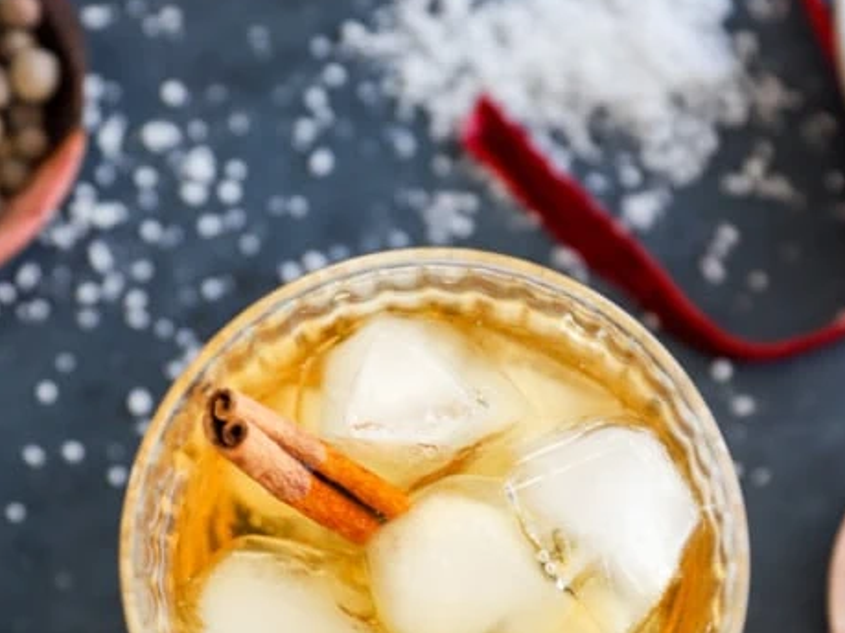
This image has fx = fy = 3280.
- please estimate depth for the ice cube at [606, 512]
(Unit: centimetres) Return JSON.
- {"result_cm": 43.7}
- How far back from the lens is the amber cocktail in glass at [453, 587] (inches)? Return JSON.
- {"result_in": 17.1}
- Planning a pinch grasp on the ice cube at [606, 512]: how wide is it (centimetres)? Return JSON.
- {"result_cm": 2.5}
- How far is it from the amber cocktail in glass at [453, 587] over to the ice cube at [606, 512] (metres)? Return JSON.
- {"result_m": 0.023}
